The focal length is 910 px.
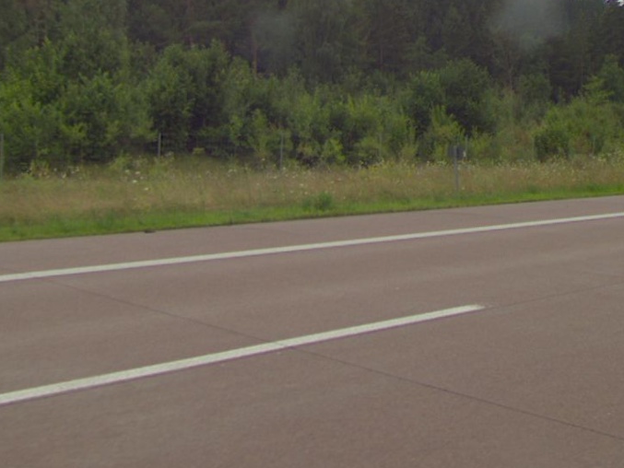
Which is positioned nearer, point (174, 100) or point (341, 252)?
point (341, 252)

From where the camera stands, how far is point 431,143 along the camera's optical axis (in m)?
45.3

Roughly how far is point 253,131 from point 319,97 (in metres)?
3.24

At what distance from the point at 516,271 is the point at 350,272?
1789 millimetres

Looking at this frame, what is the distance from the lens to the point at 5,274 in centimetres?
919

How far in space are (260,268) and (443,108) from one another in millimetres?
37965

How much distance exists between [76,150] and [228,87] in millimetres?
7364

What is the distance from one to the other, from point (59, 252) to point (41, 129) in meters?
20.0

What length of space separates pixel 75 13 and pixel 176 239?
1627 inches

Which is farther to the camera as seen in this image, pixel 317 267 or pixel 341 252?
pixel 341 252

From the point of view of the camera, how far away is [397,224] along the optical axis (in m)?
14.8

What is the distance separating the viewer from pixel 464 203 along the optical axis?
1913 cm

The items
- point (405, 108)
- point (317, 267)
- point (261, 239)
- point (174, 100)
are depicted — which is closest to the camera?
point (317, 267)

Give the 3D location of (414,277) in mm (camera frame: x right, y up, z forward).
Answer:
(1037, -413, 9533)

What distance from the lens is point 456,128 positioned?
43713 mm

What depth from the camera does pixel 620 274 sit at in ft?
32.6

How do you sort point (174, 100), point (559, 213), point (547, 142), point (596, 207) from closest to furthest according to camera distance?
point (559, 213) < point (596, 207) < point (174, 100) < point (547, 142)

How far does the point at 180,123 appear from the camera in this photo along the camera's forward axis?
36.0m

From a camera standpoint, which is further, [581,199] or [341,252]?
[581,199]

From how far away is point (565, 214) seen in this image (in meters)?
17.1

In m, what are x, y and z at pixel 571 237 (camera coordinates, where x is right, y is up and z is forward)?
(3.69, -0.02, 13.43)

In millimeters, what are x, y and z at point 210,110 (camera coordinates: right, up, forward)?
(-4298, 5041, 38317)

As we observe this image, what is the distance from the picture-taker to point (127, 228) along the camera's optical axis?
13.5 metres
